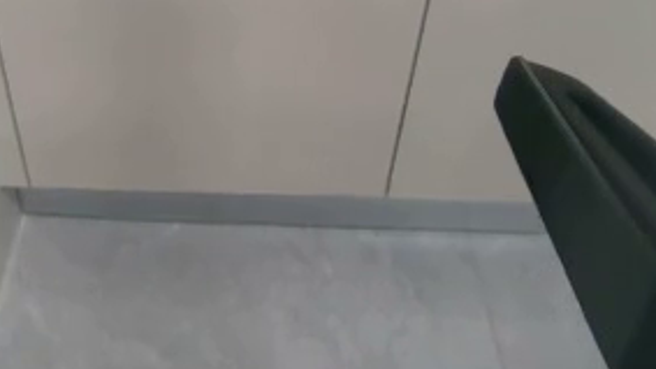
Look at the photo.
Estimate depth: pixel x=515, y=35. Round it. about 28 inches
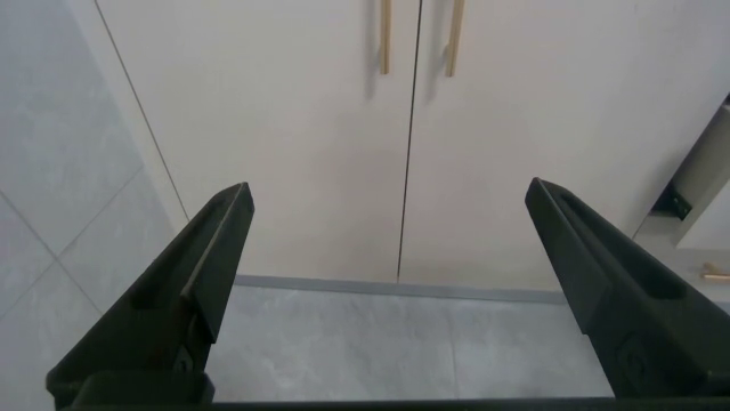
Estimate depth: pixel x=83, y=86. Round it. about 18 inches
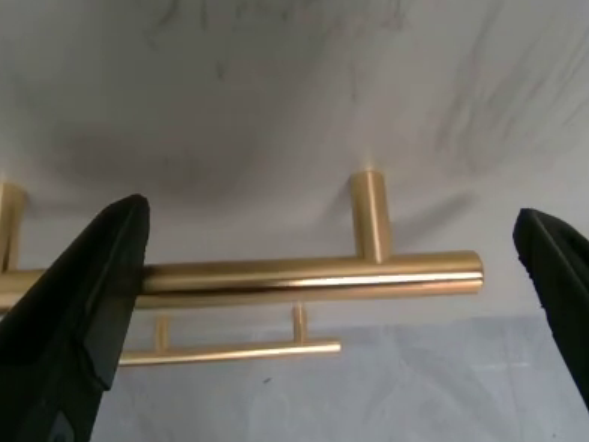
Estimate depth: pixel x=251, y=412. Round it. about 21 inches
